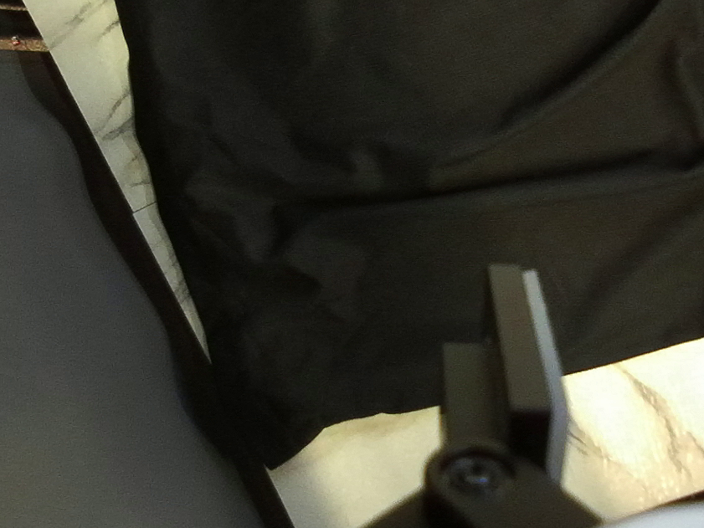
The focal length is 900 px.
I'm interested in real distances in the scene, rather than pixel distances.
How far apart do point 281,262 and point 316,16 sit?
0.487 feet

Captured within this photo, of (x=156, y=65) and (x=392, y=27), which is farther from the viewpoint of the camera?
(x=156, y=65)

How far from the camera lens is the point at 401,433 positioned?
1.950 feet

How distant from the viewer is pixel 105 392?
1.802 ft

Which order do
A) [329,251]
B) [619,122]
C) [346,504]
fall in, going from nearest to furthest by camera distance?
[619,122]
[329,251]
[346,504]

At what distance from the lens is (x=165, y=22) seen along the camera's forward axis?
573 mm

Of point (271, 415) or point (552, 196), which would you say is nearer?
point (552, 196)

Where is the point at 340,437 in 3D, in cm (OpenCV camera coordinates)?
(-0.7, 11.5, 60.5)

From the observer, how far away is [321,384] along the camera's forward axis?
0.59 meters

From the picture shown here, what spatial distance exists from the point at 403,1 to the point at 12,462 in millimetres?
323

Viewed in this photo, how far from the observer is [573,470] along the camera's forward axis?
57.1 centimetres

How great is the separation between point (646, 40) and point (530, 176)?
0.10 m

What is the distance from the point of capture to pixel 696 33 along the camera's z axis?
498 mm

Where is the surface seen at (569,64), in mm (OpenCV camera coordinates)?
(122, -111, 514)

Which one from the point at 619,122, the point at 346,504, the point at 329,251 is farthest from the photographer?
the point at 346,504

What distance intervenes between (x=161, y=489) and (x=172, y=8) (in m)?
0.29

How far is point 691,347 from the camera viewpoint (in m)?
0.54

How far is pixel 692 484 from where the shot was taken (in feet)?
1.82

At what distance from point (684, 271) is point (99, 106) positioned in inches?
14.68

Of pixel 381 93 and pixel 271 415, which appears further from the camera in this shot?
pixel 271 415

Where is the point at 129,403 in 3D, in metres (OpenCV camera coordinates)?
(-0.134, 0.085, 0.564)

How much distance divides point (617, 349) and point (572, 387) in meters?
0.04

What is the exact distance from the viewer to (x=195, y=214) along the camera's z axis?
1.931 ft
